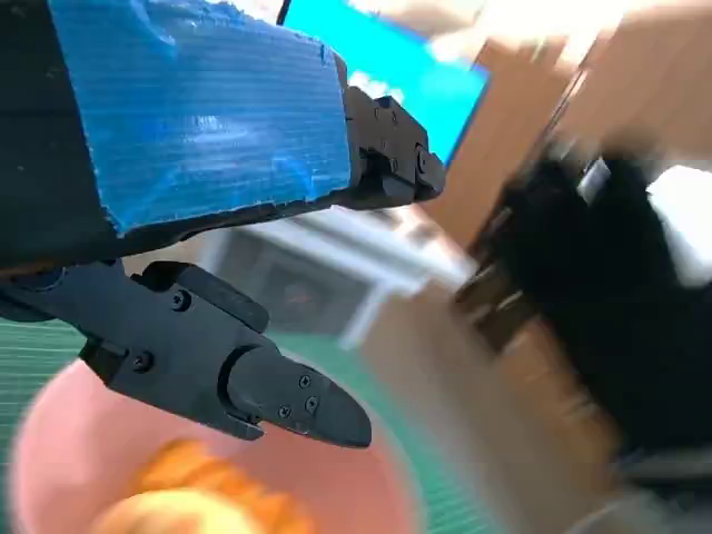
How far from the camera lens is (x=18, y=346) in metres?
0.34

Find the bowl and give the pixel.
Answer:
[367, 484]

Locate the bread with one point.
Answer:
[195, 502]

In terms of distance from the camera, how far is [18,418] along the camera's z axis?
0.934ft

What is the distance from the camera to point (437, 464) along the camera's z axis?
0.48 meters
